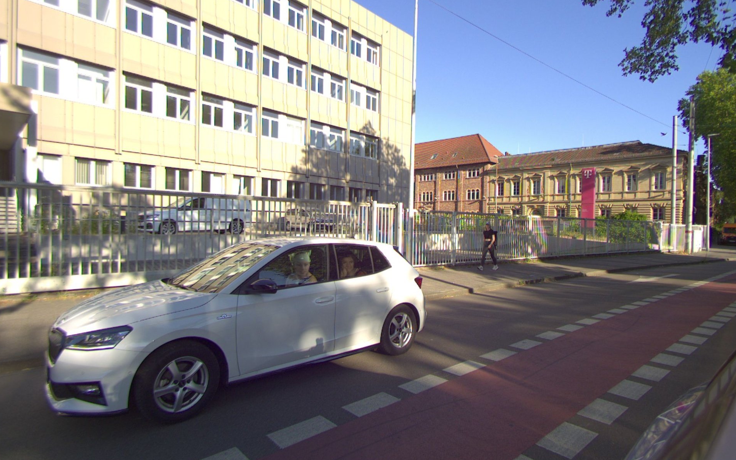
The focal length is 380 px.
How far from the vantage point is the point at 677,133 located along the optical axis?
1413 inches

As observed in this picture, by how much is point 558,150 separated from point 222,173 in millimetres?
50257

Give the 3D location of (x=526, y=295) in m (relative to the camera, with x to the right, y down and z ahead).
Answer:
(3.62, 1.45, 8.87)

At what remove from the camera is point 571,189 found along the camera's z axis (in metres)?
53.1

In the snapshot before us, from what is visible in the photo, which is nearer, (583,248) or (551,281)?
(551,281)

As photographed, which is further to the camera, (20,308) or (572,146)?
(572,146)

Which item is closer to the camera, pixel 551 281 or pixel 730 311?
pixel 730 311

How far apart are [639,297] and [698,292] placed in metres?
2.19

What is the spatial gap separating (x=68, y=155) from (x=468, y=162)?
54.8 metres

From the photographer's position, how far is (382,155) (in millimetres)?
39671

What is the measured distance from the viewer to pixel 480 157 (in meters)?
62.2

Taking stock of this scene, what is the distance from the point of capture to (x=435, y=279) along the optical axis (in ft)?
34.6

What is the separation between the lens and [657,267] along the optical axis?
54.0 feet

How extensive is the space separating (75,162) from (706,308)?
89.9ft

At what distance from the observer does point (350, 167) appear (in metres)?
36.6

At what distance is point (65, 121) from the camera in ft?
68.4

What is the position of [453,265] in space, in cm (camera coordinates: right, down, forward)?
(294, 118, 1325)

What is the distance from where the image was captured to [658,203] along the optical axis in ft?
152

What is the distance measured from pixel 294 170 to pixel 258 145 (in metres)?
3.67

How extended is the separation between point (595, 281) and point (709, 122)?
54.3m

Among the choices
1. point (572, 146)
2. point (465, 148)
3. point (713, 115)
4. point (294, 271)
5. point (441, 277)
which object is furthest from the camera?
point (465, 148)

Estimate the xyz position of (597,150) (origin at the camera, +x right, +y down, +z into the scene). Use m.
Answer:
(31.76, -10.68, 53.52)

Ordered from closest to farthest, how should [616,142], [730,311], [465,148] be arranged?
[730,311]
[616,142]
[465,148]
